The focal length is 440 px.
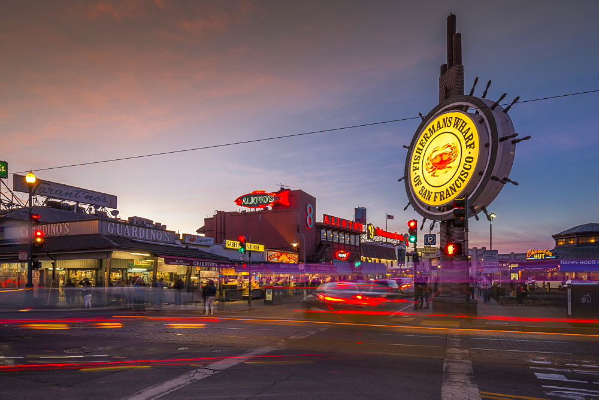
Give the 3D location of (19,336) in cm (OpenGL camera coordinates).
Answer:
(-879, -429, -1395)

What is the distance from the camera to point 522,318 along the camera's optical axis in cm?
2078

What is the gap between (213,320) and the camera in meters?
20.1

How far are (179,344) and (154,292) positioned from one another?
16.5 m

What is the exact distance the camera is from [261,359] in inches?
403

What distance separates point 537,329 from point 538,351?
573cm

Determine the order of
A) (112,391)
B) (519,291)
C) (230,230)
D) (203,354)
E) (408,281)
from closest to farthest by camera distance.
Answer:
1. (112,391)
2. (203,354)
3. (519,291)
4. (408,281)
5. (230,230)

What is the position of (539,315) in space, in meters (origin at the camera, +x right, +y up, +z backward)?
(12.09, -5.83, -22.34)

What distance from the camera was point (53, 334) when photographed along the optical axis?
47.4 feet

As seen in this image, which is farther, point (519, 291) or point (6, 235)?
point (6, 235)

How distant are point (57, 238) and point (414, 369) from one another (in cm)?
3471

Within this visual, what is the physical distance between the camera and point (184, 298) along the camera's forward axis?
31219 mm

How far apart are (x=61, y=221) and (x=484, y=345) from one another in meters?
34.7

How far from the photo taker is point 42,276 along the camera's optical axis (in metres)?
34.9

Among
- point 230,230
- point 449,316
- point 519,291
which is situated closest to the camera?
point 449,316

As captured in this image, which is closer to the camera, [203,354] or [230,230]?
[203,354]

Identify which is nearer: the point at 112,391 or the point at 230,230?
the point at 112,391

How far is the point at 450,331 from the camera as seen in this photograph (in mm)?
16312

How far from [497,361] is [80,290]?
2402 cm

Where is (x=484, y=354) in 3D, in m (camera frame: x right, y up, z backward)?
(4.70, -3.91, -11.27)

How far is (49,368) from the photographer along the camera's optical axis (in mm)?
9234

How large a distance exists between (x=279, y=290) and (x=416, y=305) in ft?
34.4

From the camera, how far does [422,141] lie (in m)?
24.8
